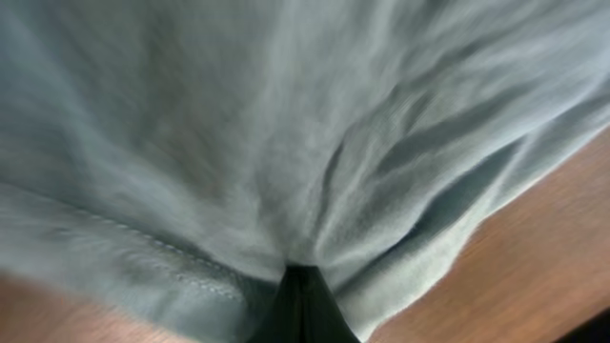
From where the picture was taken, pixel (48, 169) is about 72 millimeters away.
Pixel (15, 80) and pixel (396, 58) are 85 millimeters apart.
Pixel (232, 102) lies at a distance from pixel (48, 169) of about 46 millimeters.
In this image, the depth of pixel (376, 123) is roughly 88 millimeters.
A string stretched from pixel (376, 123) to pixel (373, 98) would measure 7 millimeters.
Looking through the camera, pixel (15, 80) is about 63 millimeters away.
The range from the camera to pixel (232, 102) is 74 millimeters.
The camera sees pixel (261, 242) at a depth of 94 millimeters.
